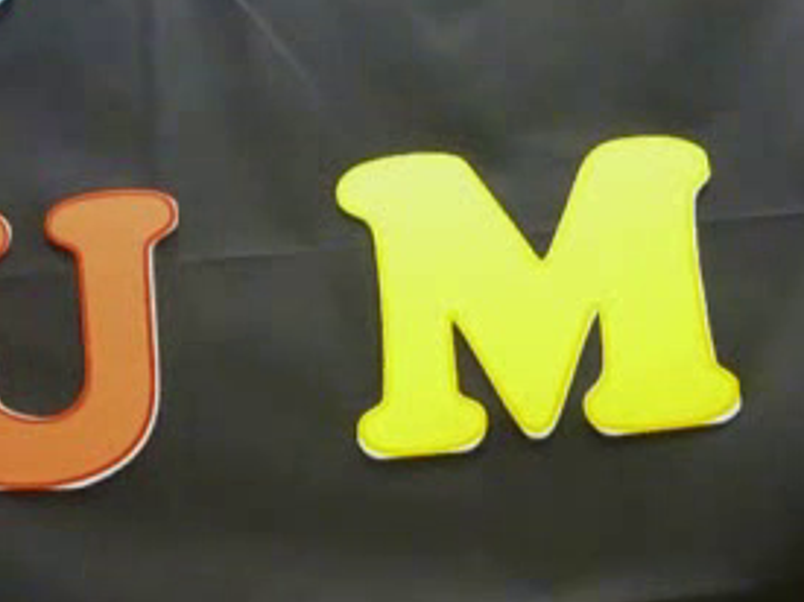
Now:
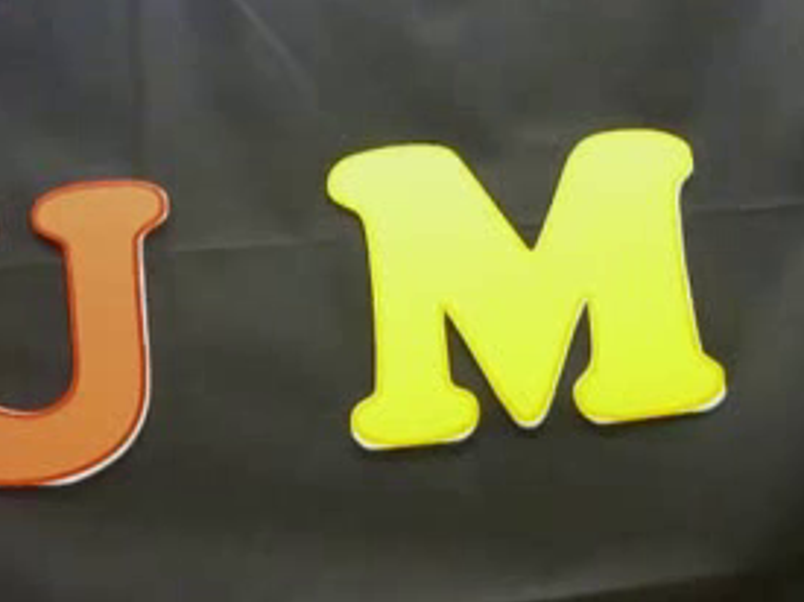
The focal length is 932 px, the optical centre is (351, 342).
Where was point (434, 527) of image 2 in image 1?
[443, 537]
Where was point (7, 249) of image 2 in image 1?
[21, 257]
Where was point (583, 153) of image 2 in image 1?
[595, 160]
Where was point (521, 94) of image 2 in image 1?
[533, 101]
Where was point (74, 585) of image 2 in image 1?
[89, 588]
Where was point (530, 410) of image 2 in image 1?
[539, 421]
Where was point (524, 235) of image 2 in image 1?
[535, 243]
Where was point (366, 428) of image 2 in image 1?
[373, 437]
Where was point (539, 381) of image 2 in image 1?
[548, 391]
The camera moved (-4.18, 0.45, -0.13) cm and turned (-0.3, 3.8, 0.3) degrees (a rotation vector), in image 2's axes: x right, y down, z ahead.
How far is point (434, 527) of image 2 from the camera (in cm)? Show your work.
Match in image 1: (443, 537)
Lens distortion: too large to triangulate
Depth by eye ~ 70.7 cm
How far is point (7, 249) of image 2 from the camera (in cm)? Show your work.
Match in image 1: (21, 257)
Lens distortion: too large to triangulate
Depth by eye ~ 72.7 cm
